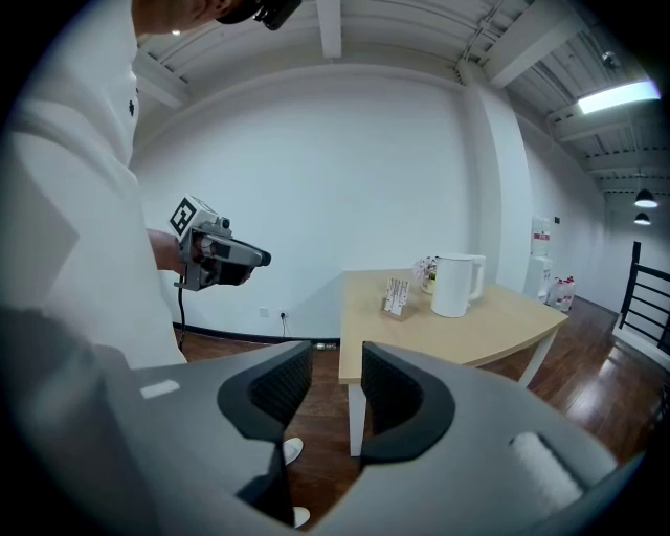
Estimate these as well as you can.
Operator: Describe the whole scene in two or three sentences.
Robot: A light wood-topped table with white legs stands in a white-walled room with a dark wooden floor, and it holds a white pitcher-like container with a handle and a few small items. On the left, a person in white holds a grey handheld device with a black-and-white marker on it. The jaws of a gripper are in the foreground.
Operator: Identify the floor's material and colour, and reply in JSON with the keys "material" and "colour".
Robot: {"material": "wood or wood-look", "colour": "dark brown"}
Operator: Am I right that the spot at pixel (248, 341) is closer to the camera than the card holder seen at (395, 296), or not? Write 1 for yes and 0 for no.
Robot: 0
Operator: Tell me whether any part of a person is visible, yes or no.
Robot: Yes, on the left.
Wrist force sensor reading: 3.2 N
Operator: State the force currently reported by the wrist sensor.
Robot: The wrist force sensor reads 3.2 N.
